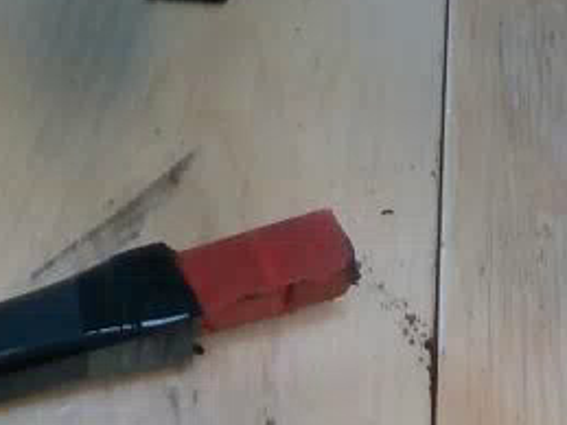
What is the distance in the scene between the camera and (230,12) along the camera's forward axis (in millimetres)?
445

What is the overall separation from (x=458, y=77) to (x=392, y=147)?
4.0 centimetres

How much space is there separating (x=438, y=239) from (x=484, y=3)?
105mm

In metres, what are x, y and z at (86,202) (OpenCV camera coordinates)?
(-0.058, -0.003, 0.389)

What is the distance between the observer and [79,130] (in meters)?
0.406

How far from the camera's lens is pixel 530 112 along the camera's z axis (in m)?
0.438

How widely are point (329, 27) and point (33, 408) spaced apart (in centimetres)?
17.3

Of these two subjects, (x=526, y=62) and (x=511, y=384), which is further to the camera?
(x=526, y=62)

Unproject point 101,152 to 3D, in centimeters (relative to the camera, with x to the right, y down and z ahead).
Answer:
(-5.5, -1.8, 40.1)

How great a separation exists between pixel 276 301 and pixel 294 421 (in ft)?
0.108

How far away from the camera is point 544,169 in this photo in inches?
16.69

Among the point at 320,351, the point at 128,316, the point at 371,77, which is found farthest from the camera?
the point at 371,77

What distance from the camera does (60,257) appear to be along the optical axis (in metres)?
0.376

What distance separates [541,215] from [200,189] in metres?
0.105

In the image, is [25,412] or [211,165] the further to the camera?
[211,165]

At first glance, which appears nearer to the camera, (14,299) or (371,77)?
(14,299)

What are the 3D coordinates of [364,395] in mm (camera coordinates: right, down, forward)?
(22, 50, 364)

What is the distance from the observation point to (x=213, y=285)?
0.347 m

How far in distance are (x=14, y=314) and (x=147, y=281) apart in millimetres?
35

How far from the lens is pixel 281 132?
417 millimetres

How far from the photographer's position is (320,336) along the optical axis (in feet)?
1.225

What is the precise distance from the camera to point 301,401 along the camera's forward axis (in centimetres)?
36.0

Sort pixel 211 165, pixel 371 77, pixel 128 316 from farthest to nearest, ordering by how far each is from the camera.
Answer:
1. pixel 371 77
2. pixel 211 165
3. pixel 128 316
